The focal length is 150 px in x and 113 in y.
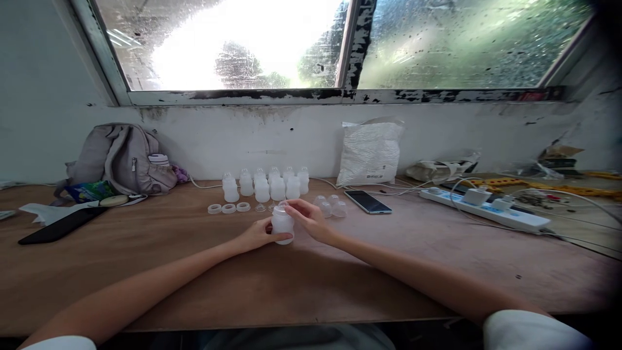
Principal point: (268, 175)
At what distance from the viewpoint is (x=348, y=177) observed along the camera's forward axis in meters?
0.629

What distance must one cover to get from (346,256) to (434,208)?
0.408m

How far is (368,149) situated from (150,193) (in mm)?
881

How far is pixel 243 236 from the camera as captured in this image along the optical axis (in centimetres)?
30.9

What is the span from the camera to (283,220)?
31.6 cm

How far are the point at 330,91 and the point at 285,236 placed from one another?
2.342ft

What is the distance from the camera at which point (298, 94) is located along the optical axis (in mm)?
613

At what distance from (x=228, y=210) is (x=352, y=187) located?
500 mm

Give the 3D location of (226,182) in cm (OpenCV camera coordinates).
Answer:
(-13.8, 3.1, 51.0)

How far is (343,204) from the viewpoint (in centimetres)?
44.2

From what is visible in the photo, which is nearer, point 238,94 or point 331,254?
point 331,254

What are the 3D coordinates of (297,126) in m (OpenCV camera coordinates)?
(0.119, -0.273, 0.641)

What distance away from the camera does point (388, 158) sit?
0.581m

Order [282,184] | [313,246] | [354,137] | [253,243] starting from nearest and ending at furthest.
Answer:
[253,243] → [313,246] → [282,184] → [354,137]

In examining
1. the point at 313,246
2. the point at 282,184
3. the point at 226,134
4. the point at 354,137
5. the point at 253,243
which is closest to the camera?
the point at 253,243

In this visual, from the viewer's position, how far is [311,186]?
2.212ft

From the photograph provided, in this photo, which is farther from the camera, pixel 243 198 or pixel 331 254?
pixel 243 198

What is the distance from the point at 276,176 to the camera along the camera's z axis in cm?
53.4

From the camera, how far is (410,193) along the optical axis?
1.906 ft

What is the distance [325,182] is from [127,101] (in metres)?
0.928

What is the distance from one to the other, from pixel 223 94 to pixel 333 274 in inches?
31.37

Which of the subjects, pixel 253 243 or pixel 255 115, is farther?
pixel 255 115

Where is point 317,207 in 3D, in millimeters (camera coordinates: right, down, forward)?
(98, 84, 308)
